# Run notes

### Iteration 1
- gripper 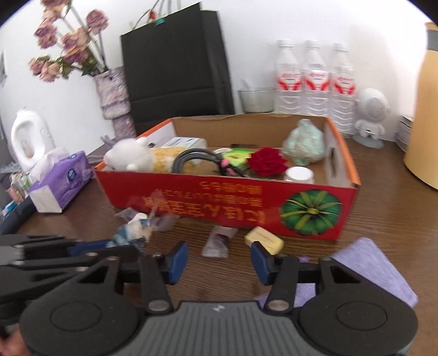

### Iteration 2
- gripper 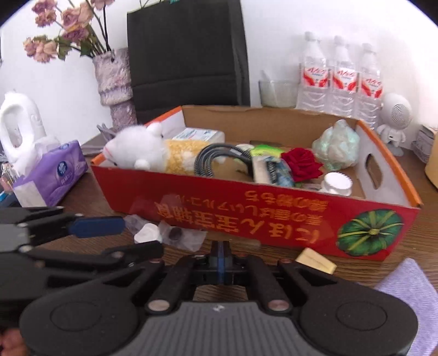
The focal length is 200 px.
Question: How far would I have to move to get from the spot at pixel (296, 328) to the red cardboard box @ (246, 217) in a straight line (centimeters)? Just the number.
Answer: 11.6

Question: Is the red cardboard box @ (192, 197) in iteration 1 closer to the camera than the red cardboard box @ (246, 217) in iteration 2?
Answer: No

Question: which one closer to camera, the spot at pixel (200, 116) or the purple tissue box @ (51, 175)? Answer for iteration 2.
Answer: purple tissue box @ (51, 175)

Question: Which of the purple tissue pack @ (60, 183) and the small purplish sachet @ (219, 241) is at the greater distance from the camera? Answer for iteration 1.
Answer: purple tissue pack

